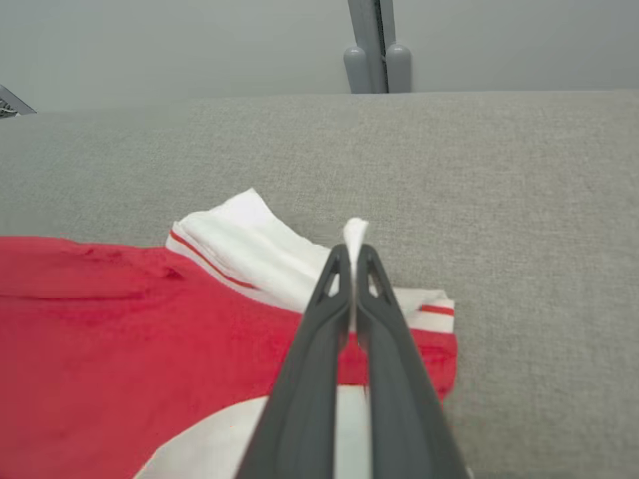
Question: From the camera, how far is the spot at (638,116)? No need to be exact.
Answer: 0.20 meters

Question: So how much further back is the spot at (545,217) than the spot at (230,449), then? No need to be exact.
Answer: 0.03 meters

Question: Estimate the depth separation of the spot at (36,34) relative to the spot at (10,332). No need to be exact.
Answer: 0.43 meters

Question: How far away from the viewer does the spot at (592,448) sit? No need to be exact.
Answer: 0.12 meters

